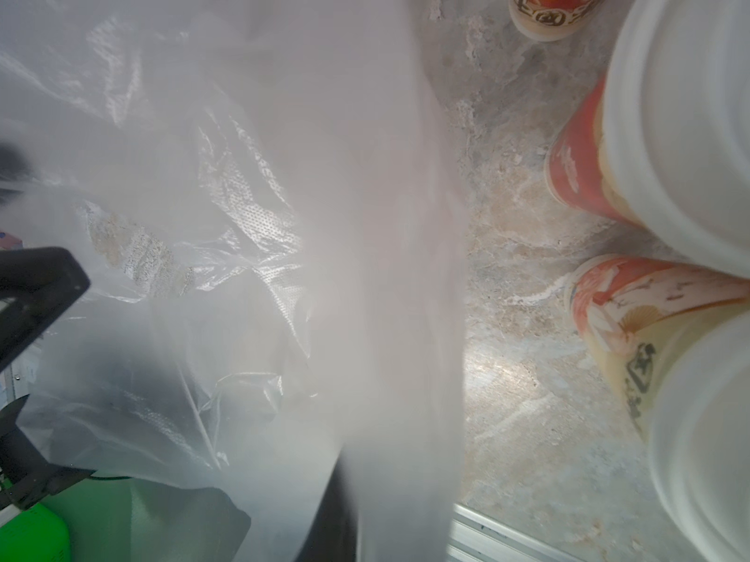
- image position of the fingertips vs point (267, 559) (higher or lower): higher
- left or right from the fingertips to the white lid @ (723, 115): right
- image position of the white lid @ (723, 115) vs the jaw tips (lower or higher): higher
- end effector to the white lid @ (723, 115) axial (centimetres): 1.2
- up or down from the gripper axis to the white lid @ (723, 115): up
